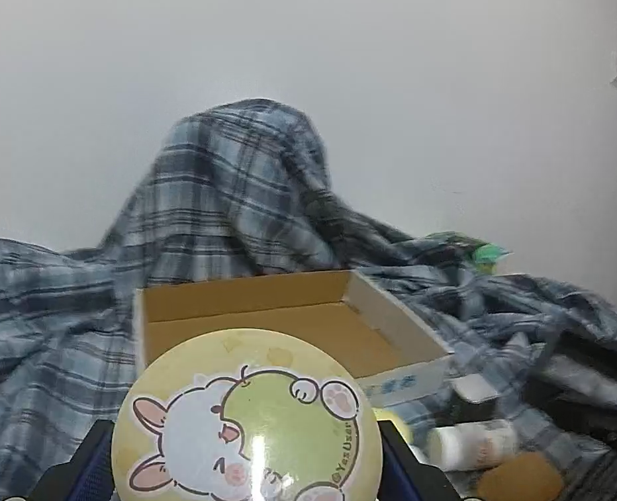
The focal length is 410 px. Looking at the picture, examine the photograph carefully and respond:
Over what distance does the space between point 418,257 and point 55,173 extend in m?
0.477

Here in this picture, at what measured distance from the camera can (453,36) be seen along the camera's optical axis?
0.630 m

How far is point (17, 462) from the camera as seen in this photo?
0.164 m

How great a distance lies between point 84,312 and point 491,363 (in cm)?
40.5

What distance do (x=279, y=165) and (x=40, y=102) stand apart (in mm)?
321

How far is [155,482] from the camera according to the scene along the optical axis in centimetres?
7.6

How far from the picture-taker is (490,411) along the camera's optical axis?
0.254 m

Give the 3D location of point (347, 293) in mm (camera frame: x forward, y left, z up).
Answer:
(471, -46, -49)

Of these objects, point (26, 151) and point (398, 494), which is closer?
point (398, 494)

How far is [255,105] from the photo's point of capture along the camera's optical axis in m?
0.435

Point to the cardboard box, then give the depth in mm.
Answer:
(367, 327), 429 mm

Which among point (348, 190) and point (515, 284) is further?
point (348, 190)

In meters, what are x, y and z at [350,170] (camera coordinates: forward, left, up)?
(0.627, -0.067, 0.125)

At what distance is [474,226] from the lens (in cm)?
77.0

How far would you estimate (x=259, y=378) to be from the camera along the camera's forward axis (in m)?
0.098

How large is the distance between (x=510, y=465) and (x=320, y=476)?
8.24 inches

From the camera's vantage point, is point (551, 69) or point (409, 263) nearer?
point (409, 263)

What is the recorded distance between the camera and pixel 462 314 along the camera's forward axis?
43.8 centimetres
